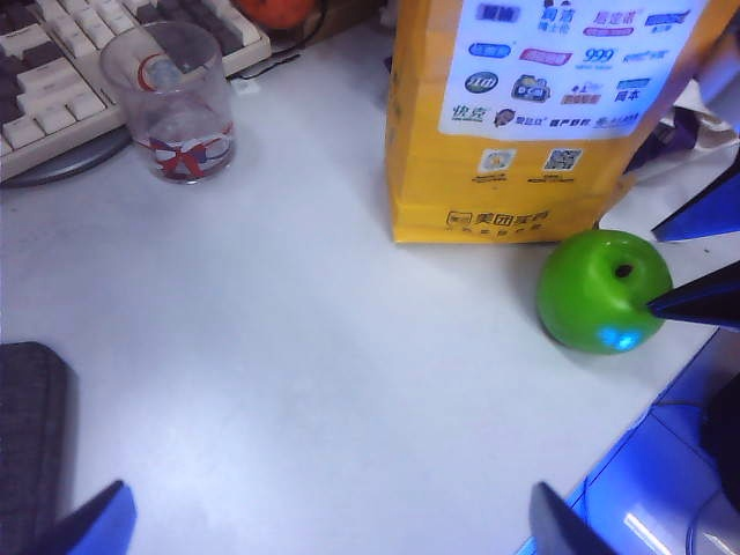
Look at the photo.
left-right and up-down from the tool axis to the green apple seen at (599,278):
Right 138mm; down 72mm.
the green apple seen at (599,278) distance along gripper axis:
211mm.
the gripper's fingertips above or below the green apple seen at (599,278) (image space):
Below.
